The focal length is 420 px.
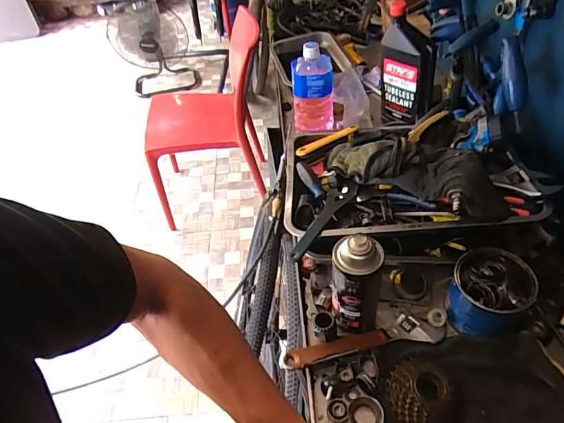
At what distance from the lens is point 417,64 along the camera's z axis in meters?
0.806

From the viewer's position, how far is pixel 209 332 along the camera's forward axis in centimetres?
42.2

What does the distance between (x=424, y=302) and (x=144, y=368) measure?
1142 millimetres

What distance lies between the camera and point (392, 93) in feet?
2.949

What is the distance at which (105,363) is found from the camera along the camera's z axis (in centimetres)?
164.6

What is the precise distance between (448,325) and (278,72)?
768mm

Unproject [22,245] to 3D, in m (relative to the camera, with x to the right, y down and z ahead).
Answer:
(-0.159, 0.021, 0.260)

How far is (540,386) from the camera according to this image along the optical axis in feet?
1.788

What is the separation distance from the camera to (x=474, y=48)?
2.419 ft

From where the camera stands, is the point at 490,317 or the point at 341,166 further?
the point at 341,166

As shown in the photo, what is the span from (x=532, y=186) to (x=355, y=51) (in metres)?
0.753

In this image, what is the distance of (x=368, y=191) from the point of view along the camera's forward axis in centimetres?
71.3

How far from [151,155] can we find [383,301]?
122.3 centimetres

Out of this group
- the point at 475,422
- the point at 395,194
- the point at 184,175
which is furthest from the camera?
the point at 184,175

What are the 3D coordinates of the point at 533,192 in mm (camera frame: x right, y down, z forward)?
(364, -28, 616)

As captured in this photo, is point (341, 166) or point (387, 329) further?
point (341, 166)

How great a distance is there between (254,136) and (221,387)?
1.990 m

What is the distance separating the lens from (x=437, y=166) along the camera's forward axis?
0.627 m

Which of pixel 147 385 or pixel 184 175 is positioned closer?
pixel 147 385

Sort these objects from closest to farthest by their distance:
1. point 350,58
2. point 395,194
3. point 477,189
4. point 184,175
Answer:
1. point 477,189
2. point 395,194
3. point 350,58
4. point 184,175

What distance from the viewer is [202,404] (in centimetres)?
138.0

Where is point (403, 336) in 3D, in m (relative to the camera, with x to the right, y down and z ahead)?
(0.174, 0.179, 0.606)

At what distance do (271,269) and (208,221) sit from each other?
0.956 metres
